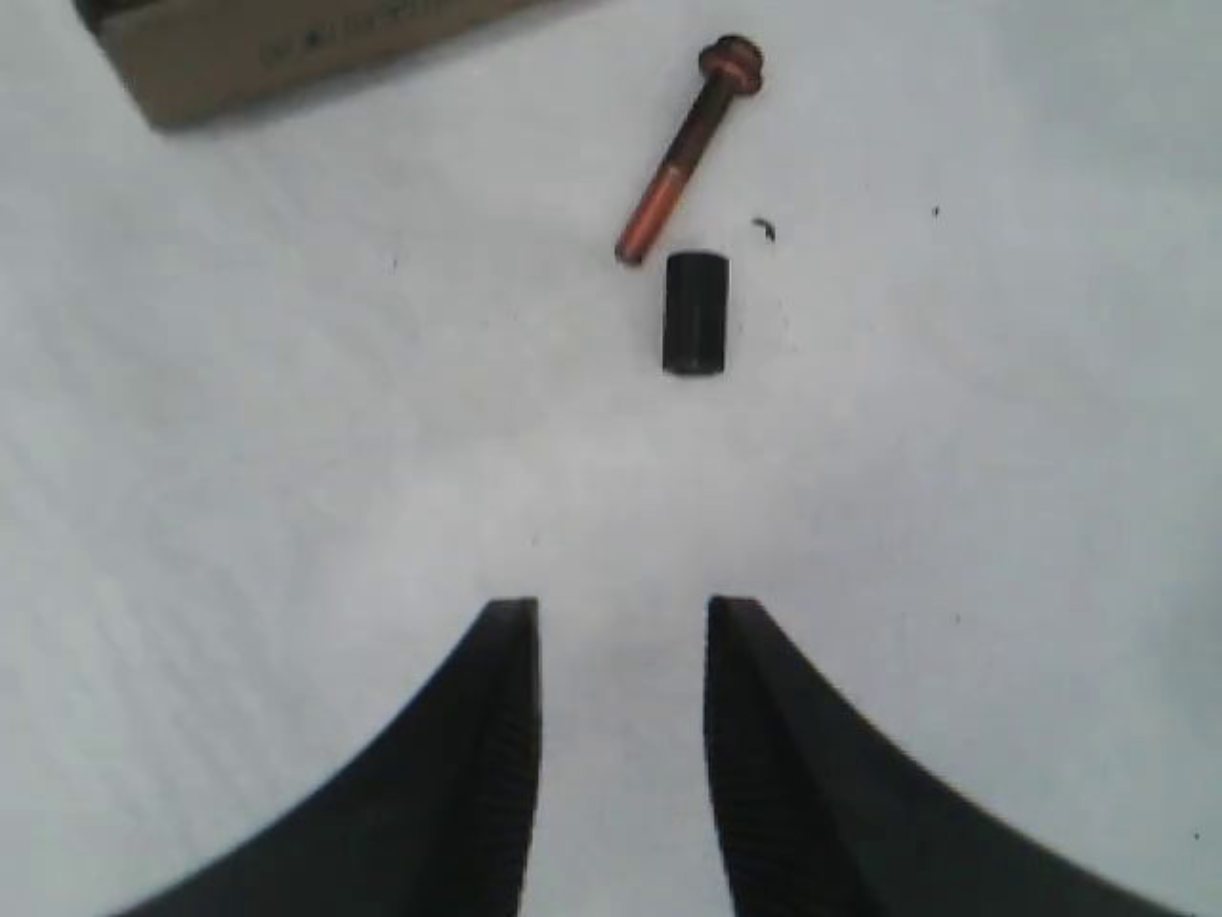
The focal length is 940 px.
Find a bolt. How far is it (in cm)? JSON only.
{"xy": [692, 151], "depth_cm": 25.9}
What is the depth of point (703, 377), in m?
0.264
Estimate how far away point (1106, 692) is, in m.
0.284
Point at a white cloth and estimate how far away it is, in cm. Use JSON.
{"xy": [289, 480], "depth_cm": 23.7}
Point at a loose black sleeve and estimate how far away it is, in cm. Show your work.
Position in the image: (697, 312)
Edge pixels: (692, 376), (698, 252)
Size in pixels = sqrt((698 - 692)**2 + (376 - 252)**2) = 124 px
Real size ~ 3.3 cm
Depth = focal length * real size / size in pixels = 940 * 3.3 / 124 = 25.0 cm
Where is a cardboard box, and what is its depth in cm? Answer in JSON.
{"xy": [289, 46], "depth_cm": 22.2}
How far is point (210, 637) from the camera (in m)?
0.229
